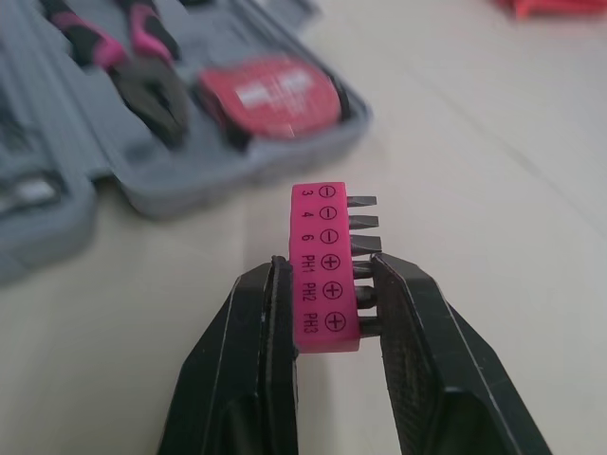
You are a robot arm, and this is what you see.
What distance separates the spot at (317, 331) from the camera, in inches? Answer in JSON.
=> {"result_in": 3.4}
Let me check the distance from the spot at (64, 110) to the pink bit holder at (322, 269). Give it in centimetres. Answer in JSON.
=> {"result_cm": 13.0}
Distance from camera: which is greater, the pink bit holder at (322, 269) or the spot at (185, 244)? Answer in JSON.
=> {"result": "spot at (185, 244)"}
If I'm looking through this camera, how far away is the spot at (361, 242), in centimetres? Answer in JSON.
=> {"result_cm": 10.7}
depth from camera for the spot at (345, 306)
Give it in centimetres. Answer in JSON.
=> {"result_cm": 9.0}
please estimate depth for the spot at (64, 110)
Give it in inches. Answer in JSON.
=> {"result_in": 5.9}
